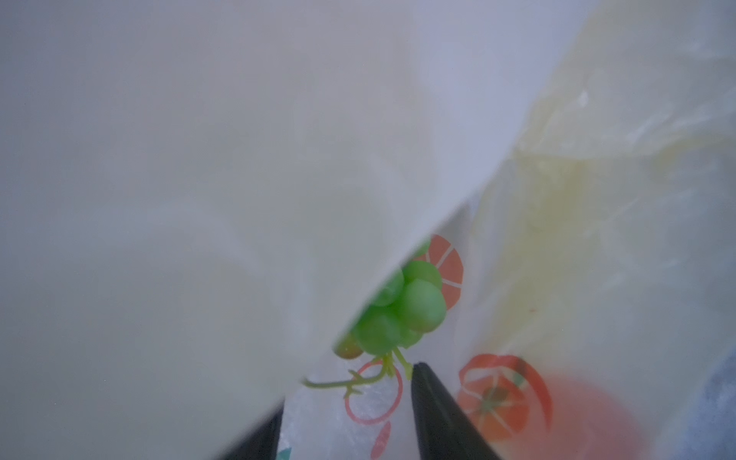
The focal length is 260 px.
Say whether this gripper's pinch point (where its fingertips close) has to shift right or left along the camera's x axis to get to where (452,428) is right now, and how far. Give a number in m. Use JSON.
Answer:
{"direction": "right", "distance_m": 0.024}

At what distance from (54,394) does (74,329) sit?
0.086 feet

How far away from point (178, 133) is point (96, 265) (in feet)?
0.219

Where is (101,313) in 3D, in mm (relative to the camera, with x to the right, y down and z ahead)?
(-112, 35, 115)

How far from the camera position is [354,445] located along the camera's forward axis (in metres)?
0.148

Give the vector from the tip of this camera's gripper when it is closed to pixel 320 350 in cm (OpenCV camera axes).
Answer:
(-1.8, 1.1, 4.8)

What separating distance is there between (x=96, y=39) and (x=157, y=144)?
4.9 centimetres

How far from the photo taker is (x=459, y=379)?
6.52 inches

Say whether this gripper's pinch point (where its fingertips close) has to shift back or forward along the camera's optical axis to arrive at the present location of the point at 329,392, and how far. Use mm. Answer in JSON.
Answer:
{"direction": "forward", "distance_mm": 49}

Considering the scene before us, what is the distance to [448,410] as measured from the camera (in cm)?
6.9

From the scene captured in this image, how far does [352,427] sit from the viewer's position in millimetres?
148

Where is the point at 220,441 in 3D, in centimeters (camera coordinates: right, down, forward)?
(-6.5, 9.8, 12.8)

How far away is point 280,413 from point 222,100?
0.440ft

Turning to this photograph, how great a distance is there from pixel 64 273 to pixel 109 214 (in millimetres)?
29

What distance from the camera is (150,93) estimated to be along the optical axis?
0.122 metres

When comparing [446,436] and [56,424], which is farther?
[56,424]

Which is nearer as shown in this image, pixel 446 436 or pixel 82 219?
pixel 446 436

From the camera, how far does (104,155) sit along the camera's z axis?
4.61 inches

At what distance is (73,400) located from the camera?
112 mm

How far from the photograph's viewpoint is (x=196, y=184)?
0.127 metres

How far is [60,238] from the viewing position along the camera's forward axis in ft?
0.368

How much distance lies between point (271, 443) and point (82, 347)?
100 mm

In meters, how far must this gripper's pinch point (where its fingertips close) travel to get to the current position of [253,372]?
0.066

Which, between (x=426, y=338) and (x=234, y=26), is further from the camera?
(x=426, y=338)

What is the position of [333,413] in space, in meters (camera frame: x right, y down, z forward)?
(-0.010, 0.096, 0.144)
